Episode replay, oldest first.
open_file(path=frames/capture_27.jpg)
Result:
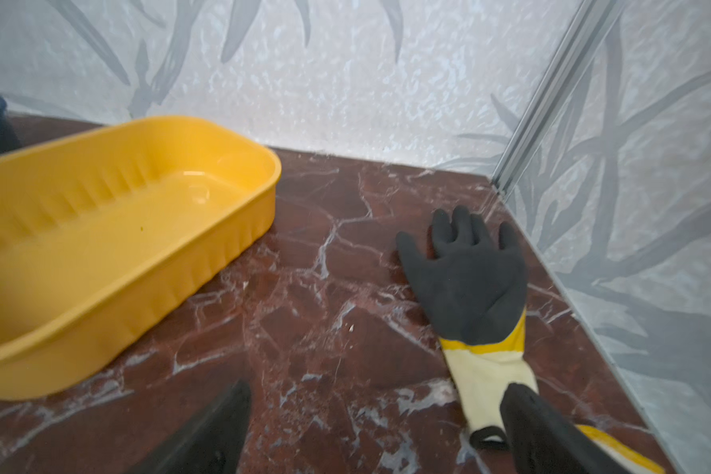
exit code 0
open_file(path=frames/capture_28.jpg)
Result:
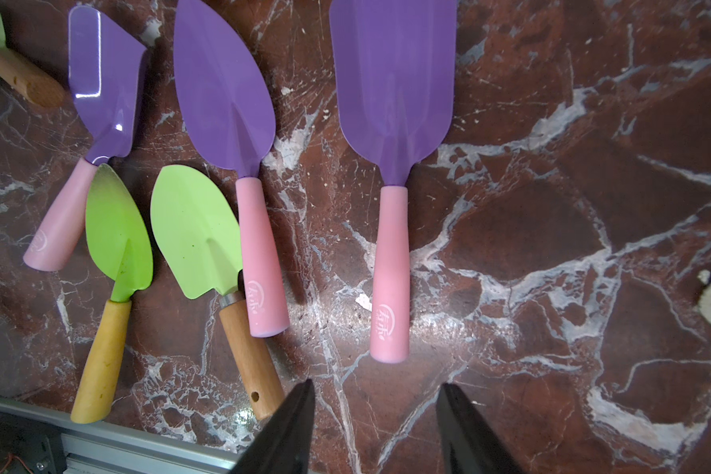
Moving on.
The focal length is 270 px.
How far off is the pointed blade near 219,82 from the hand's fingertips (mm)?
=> 209
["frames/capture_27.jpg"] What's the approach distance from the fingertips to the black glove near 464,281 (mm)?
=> 154
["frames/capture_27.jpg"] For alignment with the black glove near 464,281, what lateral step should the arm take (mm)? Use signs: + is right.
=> +85
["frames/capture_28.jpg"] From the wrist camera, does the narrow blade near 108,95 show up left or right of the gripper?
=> left
